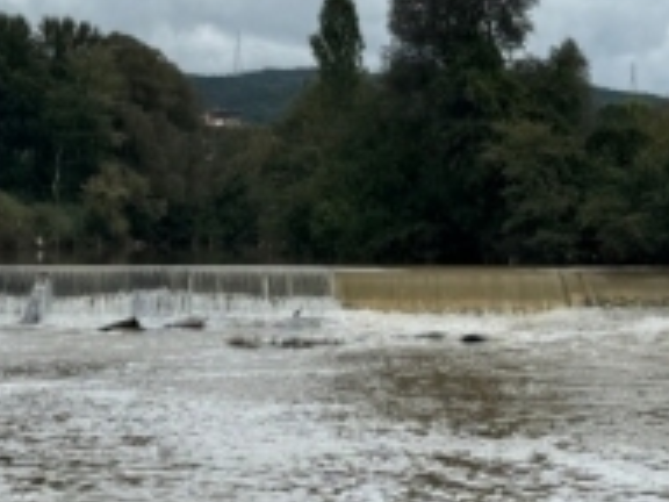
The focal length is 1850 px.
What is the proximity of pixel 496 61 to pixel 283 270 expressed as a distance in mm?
19602

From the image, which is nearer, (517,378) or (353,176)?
(517,378)

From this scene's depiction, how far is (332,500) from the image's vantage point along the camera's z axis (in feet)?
54.6

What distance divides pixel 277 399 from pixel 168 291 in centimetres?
1342

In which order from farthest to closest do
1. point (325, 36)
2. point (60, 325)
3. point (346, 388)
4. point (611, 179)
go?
point (325, 36), point (611, 179), point (60, 325), point (346, 388)

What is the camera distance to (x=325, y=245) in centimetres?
6358

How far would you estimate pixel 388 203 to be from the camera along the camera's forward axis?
6018cm

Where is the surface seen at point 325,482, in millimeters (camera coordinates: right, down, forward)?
(-81, 2225, 17755)

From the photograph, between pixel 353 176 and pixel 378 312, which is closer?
pixel 378 312

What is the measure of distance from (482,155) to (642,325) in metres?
17.5

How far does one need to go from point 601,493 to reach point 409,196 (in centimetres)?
4235

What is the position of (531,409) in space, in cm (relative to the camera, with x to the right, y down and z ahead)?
(260, 209, 2427)

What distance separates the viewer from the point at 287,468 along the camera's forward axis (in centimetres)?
1873

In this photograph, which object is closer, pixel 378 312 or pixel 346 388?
pixel 346 388

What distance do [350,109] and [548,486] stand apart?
47165 mm

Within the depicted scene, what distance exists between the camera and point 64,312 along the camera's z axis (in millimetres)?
38373

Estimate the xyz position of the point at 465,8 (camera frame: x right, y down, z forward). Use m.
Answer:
(4.00, -7.35, 56.68)

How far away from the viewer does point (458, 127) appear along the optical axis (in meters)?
55.9

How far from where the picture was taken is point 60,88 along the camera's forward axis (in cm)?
7785

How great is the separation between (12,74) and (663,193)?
119 ft

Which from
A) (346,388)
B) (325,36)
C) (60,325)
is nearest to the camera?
(346,388)

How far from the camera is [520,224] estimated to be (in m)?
54.0

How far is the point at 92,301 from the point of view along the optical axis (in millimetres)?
38527
